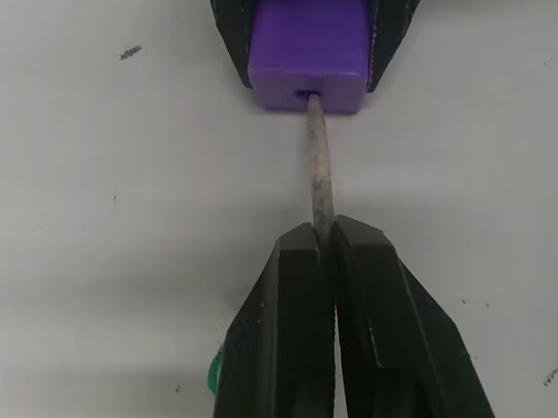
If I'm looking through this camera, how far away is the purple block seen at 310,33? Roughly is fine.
11 centimetres.
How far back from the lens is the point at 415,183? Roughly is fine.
12 centimetres.
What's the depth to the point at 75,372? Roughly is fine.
12 centimetres.
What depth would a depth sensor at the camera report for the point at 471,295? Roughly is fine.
11 centimetres.
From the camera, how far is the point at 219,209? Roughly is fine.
13 centimetres.
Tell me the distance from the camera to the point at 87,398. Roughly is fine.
12 centimetres.
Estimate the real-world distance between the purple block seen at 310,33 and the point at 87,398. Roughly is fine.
12 centimetres.
